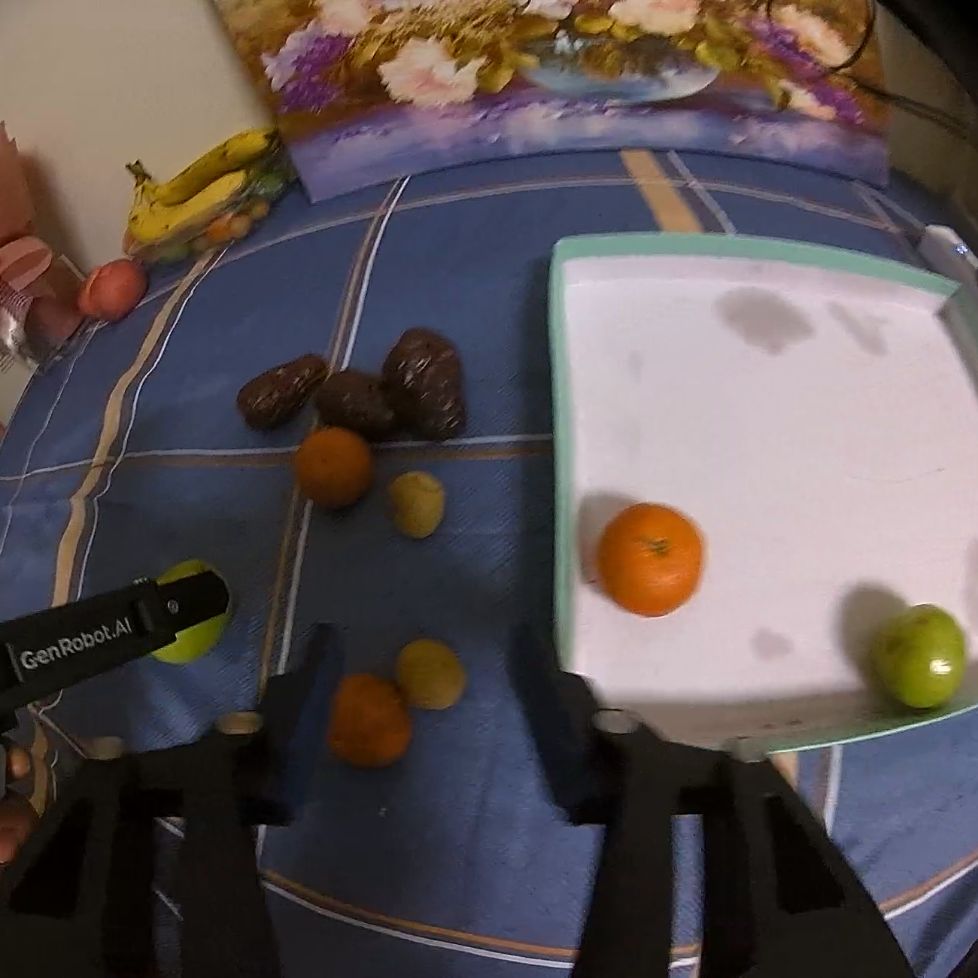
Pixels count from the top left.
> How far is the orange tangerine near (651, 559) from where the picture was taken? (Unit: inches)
About 5.1 inches from the camera.
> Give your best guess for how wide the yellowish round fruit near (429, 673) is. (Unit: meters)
Approximately 0.023 meters.
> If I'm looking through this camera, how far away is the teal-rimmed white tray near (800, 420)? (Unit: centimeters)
15.2 centimeters or so.
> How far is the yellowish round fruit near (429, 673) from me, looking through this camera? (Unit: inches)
The depth is 6.0 inches.
